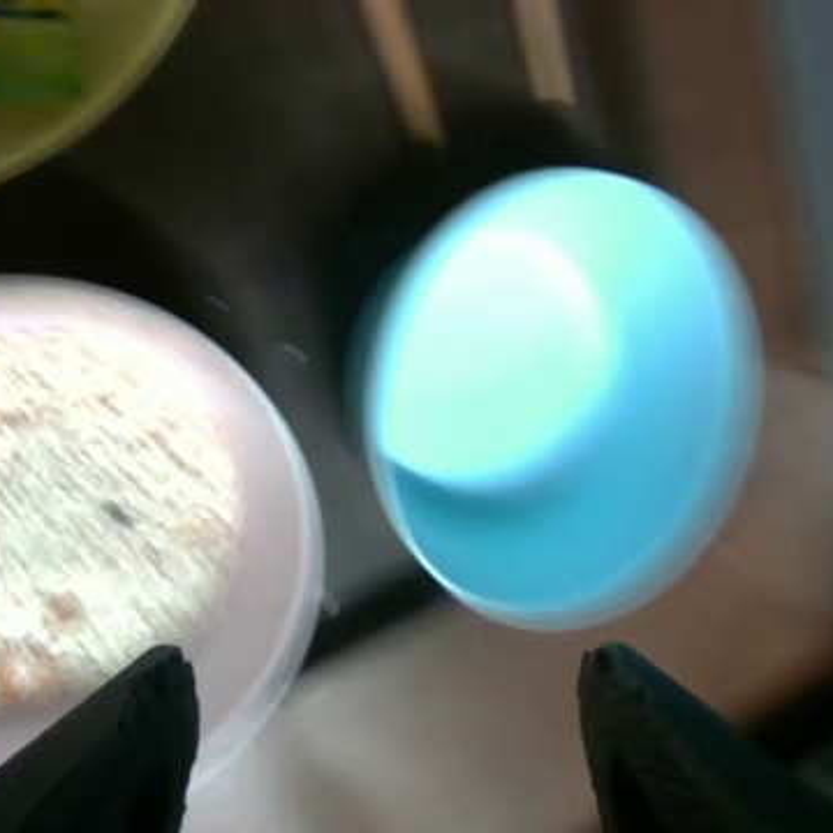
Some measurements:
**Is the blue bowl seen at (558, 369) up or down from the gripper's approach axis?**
down

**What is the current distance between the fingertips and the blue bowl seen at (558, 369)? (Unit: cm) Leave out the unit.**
17.0

